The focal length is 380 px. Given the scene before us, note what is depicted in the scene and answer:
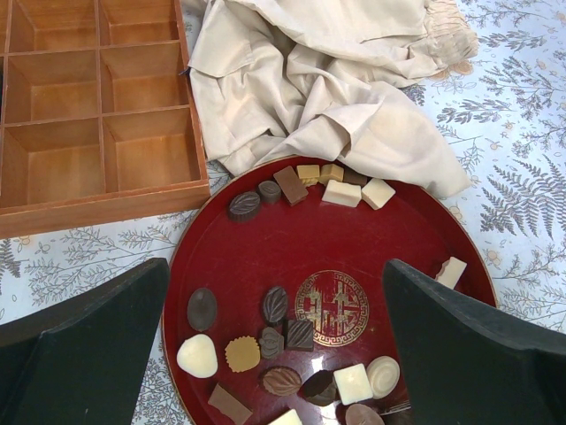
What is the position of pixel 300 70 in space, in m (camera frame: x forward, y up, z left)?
(0.407, 0.151, -0.018)

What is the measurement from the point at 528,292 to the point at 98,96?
471 millimetres

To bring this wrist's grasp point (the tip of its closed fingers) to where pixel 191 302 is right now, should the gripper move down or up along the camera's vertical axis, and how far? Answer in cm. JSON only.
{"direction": "down", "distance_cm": 5.6}

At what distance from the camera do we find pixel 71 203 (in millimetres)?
315

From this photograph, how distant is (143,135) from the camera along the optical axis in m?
0.390

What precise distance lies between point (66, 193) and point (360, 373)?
0.318 metres

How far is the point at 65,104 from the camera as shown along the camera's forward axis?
15.91 inches

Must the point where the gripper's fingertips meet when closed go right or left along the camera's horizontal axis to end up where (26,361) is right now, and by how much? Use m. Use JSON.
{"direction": "left", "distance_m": 0.043}

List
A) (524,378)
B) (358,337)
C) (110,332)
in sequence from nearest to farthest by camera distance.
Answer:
(524,378) → (110,332) → (358,337)

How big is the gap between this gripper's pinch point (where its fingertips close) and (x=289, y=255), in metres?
0.217

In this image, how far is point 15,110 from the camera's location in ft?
1.179

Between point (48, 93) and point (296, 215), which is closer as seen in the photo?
point (296, 215)

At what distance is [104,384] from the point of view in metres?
0.095

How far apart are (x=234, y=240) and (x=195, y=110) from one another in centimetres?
13.0

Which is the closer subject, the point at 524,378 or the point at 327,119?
the point at 524,378

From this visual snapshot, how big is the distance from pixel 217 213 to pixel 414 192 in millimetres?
199

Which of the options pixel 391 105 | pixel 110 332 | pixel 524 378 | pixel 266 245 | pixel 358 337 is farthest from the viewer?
pixel 391 105

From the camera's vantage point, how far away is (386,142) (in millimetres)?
391

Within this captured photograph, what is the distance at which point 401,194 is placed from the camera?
15.57 inches

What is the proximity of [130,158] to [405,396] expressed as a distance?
1.126 ft

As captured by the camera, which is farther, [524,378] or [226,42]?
[226,42]

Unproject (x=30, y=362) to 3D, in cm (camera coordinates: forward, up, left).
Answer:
(6.7, -2.7, 4.5)

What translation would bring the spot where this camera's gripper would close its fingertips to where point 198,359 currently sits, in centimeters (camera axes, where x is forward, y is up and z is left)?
(15.4, -9.7, 6.5)

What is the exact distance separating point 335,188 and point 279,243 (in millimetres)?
79

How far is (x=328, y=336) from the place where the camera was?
33.9 centimetres

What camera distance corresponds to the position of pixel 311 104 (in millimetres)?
387

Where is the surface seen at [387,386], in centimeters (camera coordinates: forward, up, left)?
(32.2, -14.9, -8.9)
